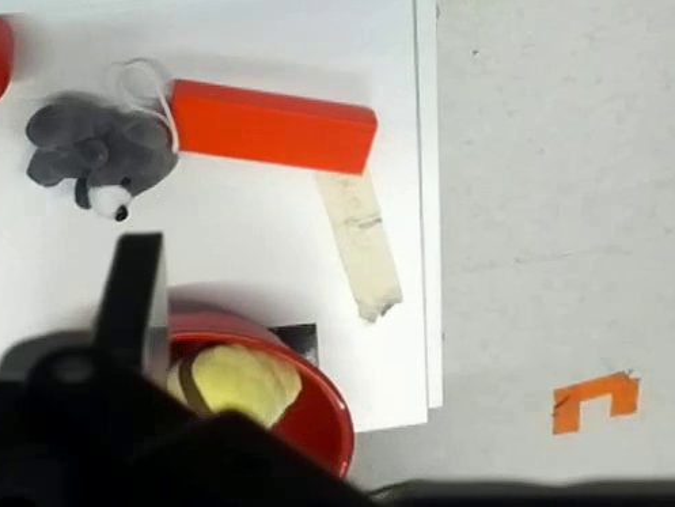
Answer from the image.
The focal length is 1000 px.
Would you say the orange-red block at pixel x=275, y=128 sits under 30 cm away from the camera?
Nope

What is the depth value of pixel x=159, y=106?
43.0 cm

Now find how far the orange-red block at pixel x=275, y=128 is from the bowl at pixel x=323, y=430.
16.2 cm

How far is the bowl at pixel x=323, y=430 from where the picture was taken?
50.6 cm

